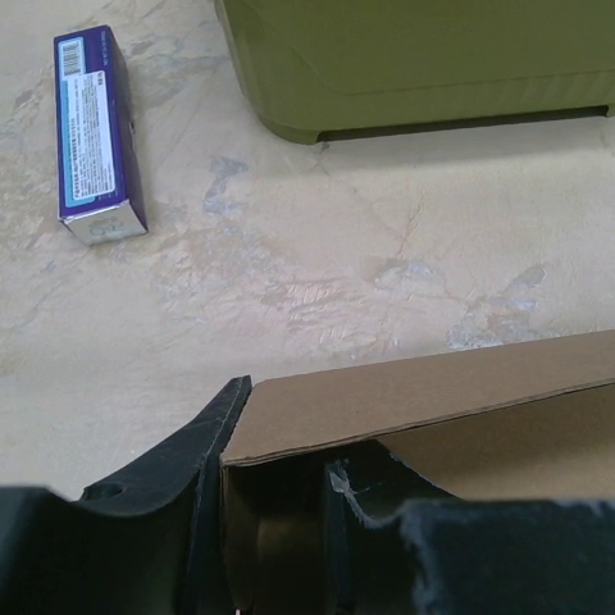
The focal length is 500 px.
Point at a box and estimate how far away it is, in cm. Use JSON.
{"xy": [595, 415], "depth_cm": 17.3}
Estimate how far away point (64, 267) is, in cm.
36.8
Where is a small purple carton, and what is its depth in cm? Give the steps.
Position in the image: (100, 185)
Edge pixels: (58, 140), (132, 130)
Size in pixels = √((132 − 58)² + (140 − 130)²) = 75 px
Real size ≈ 5.3 cm
Depth = focal length × real size / size in pixels = 500 × 5.3 / 75 = 35.3 cm
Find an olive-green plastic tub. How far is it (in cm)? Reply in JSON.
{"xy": [322, 64], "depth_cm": 31.7}
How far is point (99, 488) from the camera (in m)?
0.074
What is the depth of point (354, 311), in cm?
34.4
